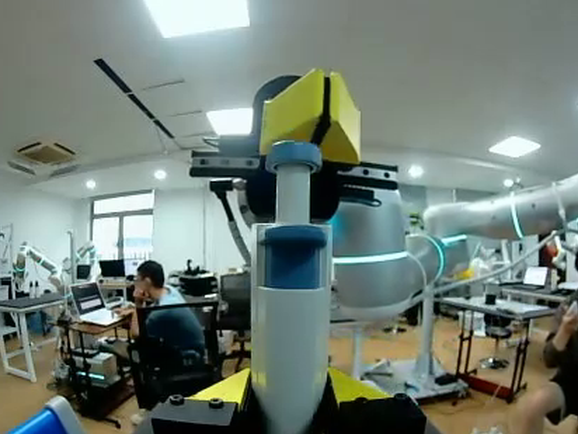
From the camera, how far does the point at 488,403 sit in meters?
1.561

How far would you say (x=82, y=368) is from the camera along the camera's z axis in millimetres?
1843

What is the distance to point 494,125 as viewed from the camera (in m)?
2.825

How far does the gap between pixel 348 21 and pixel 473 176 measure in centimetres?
439.6

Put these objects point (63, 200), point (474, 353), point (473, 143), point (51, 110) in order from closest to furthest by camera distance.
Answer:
point (51, 110), point (474, 353), point (473, 143), point (63, 200)

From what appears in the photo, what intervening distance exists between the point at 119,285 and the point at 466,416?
212.52 inches

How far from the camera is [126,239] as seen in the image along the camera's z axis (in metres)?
5.300

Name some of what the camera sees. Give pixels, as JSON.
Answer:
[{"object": "grey-and-blue pipette", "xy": [289, 372]}]

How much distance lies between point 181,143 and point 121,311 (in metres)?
2.442

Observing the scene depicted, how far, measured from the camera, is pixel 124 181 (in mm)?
4787

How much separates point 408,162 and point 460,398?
3403 mm

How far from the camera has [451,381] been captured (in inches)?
74.79

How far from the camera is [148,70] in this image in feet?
6.564

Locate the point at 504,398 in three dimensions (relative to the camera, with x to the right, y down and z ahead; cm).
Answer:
(171.7, 133.4, 154.8)

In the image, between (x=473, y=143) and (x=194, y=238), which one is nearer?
(x=473, y=143)

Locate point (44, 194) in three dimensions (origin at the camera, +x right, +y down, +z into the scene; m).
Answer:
(-4.488, -0.616, 4.130)

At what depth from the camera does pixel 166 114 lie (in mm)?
2798

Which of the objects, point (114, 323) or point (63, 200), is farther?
point (63, 200)
